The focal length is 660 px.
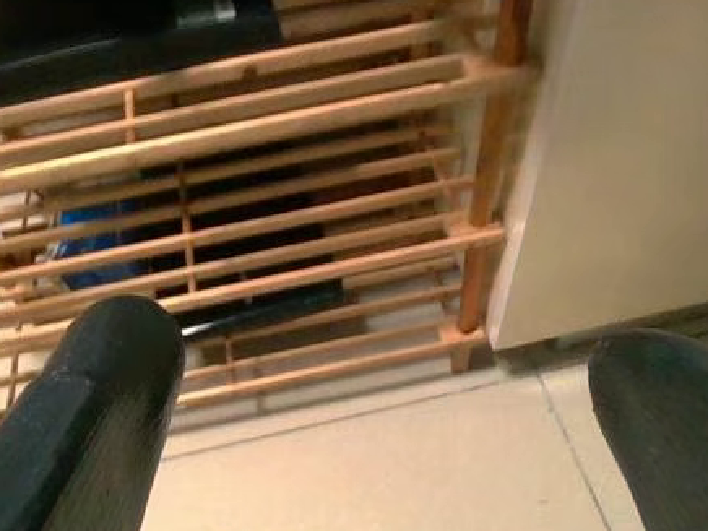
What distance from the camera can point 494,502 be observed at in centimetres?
71.4

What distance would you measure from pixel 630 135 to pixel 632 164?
0.036m

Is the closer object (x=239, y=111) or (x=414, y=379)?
(x=239, y=111)

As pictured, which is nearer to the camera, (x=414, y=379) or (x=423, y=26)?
(x=423, y=26)

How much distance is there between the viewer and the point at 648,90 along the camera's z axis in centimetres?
47.2

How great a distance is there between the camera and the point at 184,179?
0.658 metres

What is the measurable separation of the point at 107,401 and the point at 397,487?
707mm

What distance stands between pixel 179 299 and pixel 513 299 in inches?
13.52

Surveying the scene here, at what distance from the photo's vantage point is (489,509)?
0.710 m

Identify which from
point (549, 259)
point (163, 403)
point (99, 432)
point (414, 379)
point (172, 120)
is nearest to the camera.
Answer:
point (99, 432)

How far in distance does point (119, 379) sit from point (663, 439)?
6.7cm

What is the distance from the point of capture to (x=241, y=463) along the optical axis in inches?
30.05

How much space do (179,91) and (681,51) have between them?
1.143 ft

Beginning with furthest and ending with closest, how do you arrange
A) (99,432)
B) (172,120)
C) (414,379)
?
1. (414,379)
2. (172,120)
3. (99,432)

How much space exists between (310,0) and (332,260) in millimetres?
277

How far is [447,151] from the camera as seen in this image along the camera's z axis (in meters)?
0.641

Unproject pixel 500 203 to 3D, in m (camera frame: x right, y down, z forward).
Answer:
(0.135, -0.057, 0.618)

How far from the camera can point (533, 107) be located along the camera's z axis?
19.71 inches

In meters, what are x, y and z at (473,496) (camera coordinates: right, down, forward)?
(0.131, 0.253, 0.720)

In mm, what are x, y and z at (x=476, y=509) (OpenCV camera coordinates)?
(133, 265, 712)

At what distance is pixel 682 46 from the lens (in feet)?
1.462

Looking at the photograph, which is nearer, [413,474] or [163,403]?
[163,403]

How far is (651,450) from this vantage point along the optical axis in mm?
87
